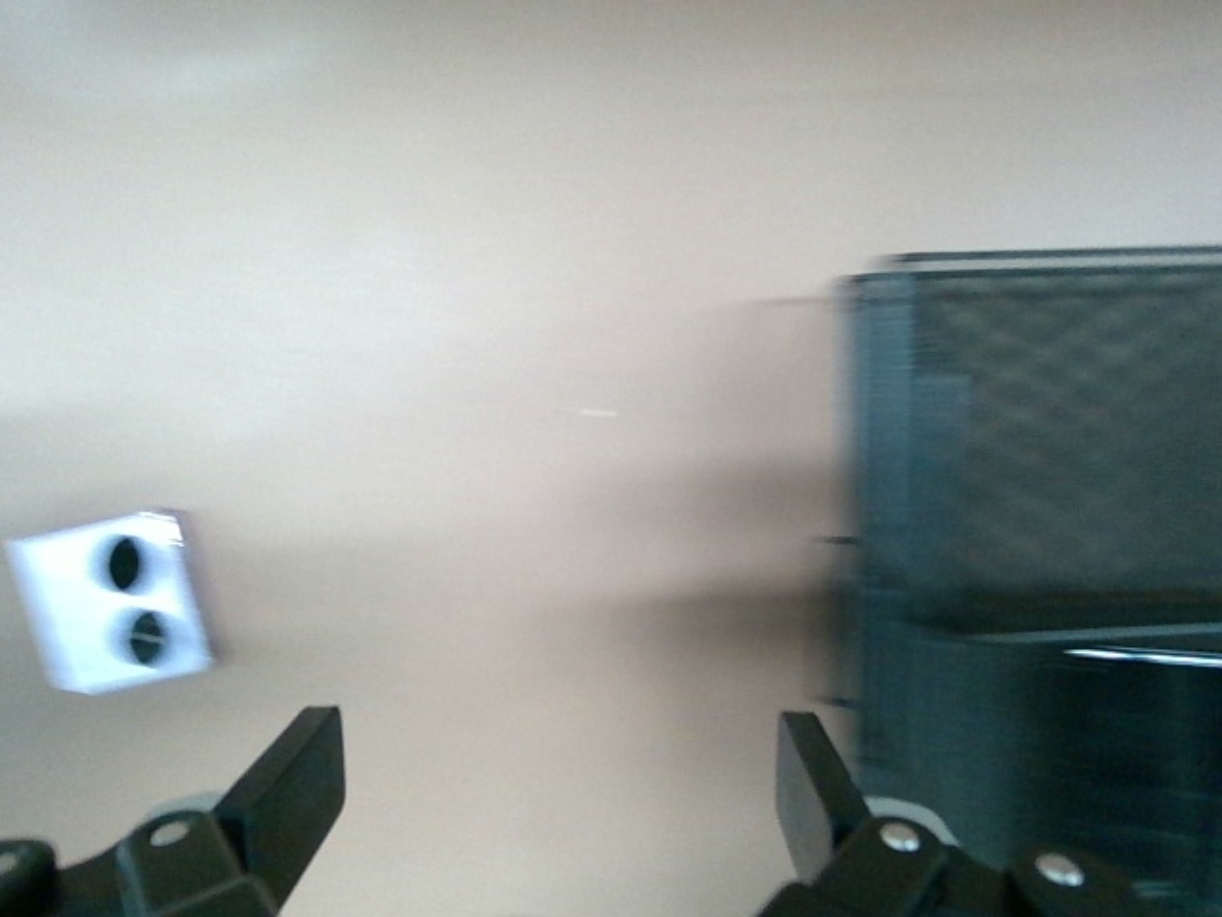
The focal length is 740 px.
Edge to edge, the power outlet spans 9.1 centimetres.
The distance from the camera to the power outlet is 39.5 centimetres.
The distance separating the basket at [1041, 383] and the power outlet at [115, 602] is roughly 50.5 centimetres.
